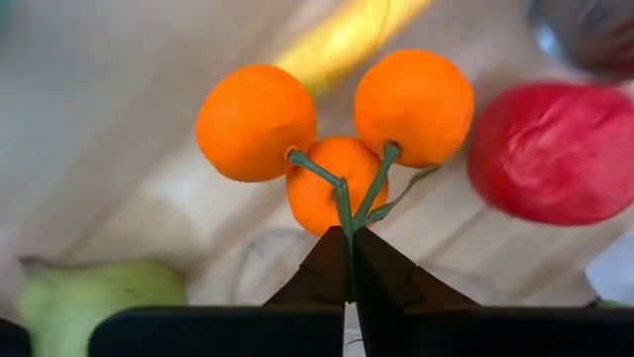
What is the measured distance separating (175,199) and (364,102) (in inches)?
5.18

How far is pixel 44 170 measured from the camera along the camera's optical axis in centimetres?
16.9

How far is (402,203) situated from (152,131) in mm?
159

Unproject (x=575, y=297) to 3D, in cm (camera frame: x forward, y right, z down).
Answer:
(29.9, 24.1, 10.9)

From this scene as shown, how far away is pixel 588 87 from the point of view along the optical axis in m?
0.142

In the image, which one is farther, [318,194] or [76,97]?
[76,97]

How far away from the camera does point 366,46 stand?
0.147 m

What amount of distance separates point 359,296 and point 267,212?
4.87 inches

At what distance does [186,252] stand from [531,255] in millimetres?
268

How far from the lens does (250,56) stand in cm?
16.0

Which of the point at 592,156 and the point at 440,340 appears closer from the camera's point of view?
the point at 440,340

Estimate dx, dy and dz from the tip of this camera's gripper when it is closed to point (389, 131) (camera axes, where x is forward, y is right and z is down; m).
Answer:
(0.002, 0.014, -0.037)

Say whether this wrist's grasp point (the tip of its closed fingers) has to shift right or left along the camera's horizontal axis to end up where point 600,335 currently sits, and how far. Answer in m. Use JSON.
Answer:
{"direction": "right", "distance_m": 0.022}

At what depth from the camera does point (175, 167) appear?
0.591 ft

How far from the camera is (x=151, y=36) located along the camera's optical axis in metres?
0.149

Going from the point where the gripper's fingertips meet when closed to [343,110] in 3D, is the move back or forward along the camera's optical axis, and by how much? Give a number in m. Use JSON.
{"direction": "forward", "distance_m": 0.071}

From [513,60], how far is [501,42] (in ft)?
0.047

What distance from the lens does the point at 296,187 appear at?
12.9 cm

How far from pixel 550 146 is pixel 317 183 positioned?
0.107m

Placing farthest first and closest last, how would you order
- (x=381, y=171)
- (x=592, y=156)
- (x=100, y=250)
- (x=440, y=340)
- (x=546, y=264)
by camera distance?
(x=546, y=264)
(x=100, y=250)
(x=592, y=156)
(x=381, y=171)
(x=440, y=340)

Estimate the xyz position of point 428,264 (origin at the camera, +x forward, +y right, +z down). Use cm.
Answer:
(25.0, 8.5, 6.4)

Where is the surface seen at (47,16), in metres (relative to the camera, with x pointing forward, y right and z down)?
(0.139, -0.119, -0.072)

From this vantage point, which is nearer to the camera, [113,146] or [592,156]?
[592,156]

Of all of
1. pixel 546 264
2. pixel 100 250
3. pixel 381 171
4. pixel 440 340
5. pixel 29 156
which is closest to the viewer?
pixel 440 340

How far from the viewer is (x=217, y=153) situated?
4.23 inches

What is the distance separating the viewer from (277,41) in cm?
15.9

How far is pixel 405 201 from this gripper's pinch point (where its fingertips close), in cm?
11.9
